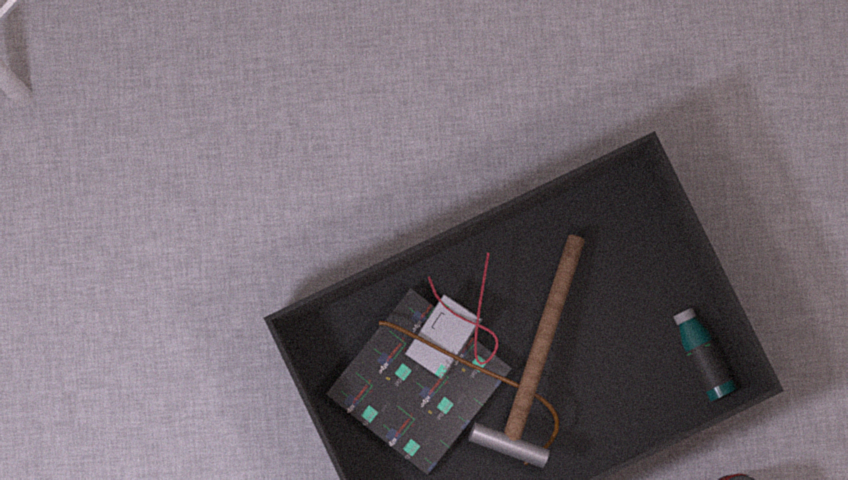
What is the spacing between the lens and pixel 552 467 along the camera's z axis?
3.42 m

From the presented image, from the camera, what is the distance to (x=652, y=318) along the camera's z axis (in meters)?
3.44

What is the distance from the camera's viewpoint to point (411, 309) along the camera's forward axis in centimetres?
340.6

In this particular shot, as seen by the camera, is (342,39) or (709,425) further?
(342,39)

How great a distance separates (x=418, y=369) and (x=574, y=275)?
0.27 metres

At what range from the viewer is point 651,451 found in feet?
10.68

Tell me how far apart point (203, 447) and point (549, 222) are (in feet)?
1.95

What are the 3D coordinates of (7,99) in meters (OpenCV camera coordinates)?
(-0.608, -0.205, 3.484)

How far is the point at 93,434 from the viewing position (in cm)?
342.8

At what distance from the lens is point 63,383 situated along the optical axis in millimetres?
3436

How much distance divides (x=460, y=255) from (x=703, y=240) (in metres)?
0.37

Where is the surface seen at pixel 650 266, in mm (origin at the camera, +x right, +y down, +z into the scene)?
(328, 38, 3453)

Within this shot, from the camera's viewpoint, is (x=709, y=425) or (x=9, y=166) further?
(x=9, y=166)

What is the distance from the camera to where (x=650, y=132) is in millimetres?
3478

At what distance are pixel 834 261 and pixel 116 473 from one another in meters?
1.08

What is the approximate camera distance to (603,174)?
3.47 meters
